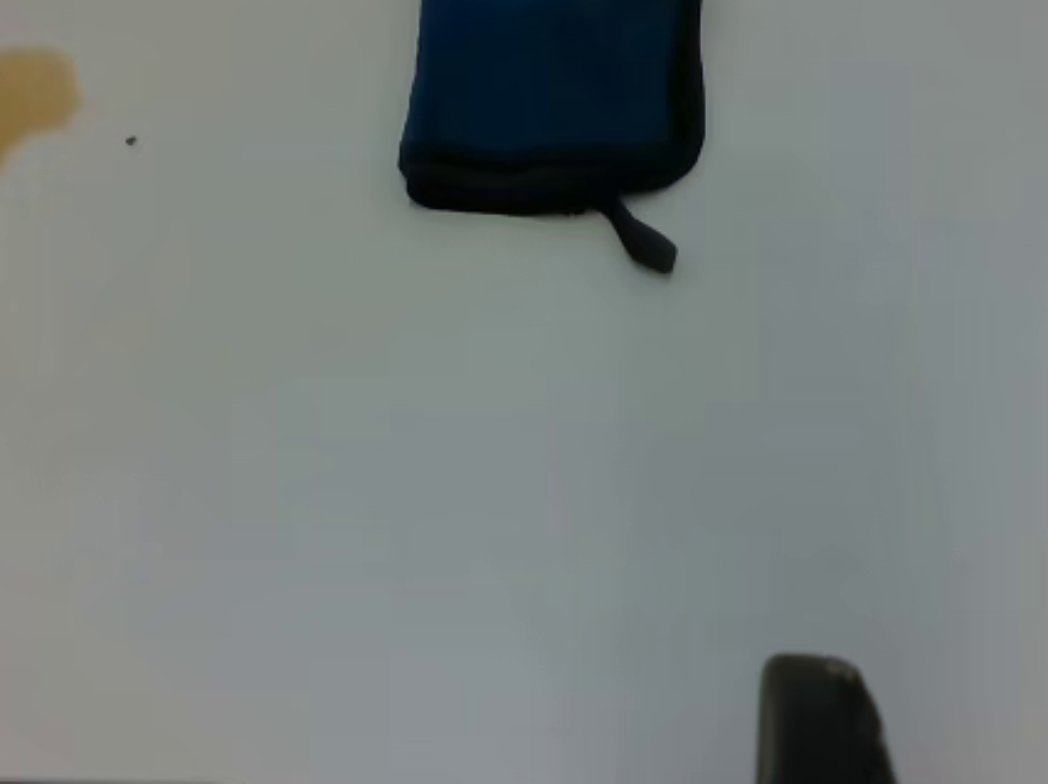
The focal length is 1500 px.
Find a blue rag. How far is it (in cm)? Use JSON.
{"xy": [553, 80], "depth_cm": 56.6}
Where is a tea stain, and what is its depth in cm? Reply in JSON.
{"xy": [1, 107], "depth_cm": 58.2}
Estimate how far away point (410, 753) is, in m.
0.460
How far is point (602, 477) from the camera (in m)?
0.503
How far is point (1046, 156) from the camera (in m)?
0.562
